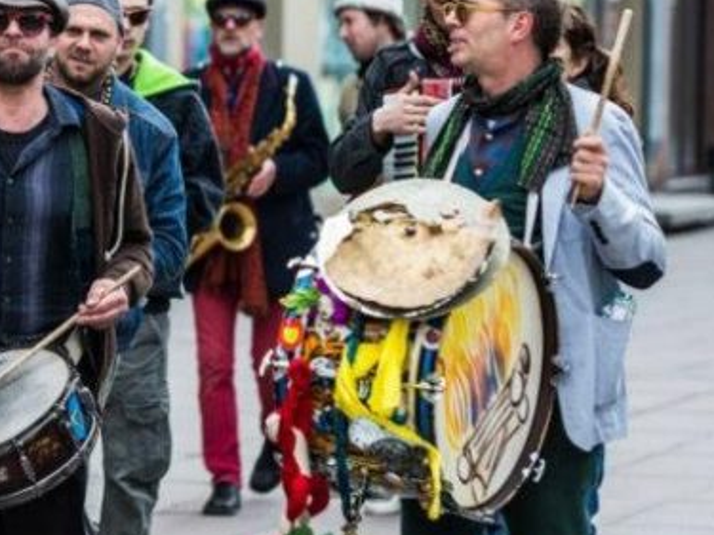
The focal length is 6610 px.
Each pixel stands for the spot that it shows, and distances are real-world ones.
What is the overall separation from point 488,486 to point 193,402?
15.9 m

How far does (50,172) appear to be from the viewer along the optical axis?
1397cm

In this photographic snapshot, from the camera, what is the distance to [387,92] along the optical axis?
1723cm

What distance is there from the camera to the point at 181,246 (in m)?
15.1

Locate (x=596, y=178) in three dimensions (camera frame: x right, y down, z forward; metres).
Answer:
(0.45, -0.17, 12.48)

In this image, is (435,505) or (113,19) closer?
(435,505)

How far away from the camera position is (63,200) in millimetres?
13975

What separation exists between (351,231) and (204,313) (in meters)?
10.7

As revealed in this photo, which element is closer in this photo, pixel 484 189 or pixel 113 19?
pixel 484 189

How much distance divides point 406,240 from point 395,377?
10.3 inches

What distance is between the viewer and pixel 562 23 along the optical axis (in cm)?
1309

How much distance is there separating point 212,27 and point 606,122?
1028 cm

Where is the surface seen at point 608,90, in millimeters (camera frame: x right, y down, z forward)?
(478, -337, 12589)

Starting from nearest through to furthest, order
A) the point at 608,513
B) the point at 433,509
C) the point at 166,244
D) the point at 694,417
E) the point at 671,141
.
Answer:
the point at 433,509 → the point at 166,244 → the point at 608,513 → the point at 694,417 → the point at 671,141

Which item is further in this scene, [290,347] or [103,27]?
[103,27]

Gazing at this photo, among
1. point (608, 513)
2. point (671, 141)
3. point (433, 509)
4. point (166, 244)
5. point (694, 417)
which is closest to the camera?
point (433, 509)

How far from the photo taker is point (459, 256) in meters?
12.1

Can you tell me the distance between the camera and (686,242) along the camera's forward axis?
50.2m

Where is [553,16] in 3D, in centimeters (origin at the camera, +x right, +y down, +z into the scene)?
(39, -49, 1300)

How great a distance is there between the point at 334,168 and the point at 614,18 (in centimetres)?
4533

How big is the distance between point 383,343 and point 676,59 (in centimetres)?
5101

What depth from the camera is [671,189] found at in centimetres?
6060

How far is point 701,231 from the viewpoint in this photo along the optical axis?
173 feet
